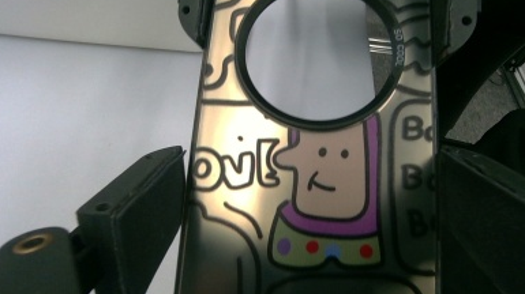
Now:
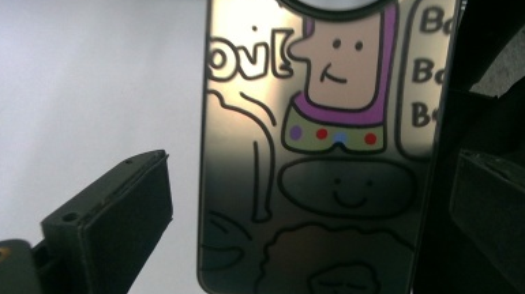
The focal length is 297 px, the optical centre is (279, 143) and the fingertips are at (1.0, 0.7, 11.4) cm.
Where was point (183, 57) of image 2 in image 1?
[171, 113]
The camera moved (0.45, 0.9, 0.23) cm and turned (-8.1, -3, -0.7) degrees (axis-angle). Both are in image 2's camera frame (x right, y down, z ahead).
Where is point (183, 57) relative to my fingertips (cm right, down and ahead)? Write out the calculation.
Match in image 1: (171, 113)
Lens distortion: small
With the camera's turn undone = (171, 113) rotated by (8.1, 3, 0.7) degrees = (187, 69)
Parallax in y = 69 - 57 = 12 px
Pixels from centre = 69 - 143 = -74 px
Depth = (focal length * move down - pixels from centre * move ahead) / parallax = (297 * 0.9 - (-74) * 0.23) / 12 = (267.3 - (-17.02)) / 12 = 284.32 / 12 = 23.7 cm
Right of the camera = (x - centre x) * depth / focal length = (183 - 279) * 23.7 / 297 = -7.7 cm
Down from the camera = (y - centre y) * depth / focal length = (57 - 143) * 23.7 / 297 = -6.9 cm
Offset = (right, down, depth) - fingertips = (-7.7, -6.9, 23.7) - (1.0, 0.7, 11.4) = (-8.7, -7.6, 12.3) cm
Is that point where the fingertips would close? no
